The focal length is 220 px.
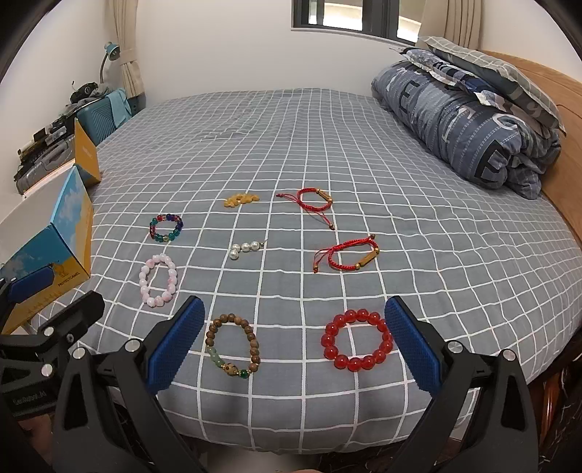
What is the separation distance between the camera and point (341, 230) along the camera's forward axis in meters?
0.33

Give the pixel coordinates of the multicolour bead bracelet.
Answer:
(166, 227)

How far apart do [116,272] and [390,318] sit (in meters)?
0.35

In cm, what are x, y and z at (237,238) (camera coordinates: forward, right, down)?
(30.9, -8.5, 0.2)

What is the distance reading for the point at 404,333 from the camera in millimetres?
87

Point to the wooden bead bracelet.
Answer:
(233, 346)

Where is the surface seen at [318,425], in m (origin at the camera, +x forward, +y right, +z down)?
(0.145, 0.018, 0.166)

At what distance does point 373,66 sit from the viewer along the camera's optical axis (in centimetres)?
92.4

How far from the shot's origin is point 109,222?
12.63 inches

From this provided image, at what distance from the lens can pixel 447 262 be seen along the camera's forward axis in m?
0.28

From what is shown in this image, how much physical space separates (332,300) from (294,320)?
5.0 centimetres

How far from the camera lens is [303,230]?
0.32 m

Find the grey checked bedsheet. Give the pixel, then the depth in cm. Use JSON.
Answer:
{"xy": [455, 255], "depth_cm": 29.2}

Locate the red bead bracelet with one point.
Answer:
(357,345)

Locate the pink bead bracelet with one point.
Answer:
(158, 280)

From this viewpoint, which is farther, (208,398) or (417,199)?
(417,199)

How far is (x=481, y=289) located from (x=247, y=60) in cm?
137.4

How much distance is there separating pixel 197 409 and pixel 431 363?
0.657 feet

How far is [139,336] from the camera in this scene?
18.9 centimetres

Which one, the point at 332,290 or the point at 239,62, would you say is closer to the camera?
the point at 332,290

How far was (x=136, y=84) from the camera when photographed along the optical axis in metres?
0.86
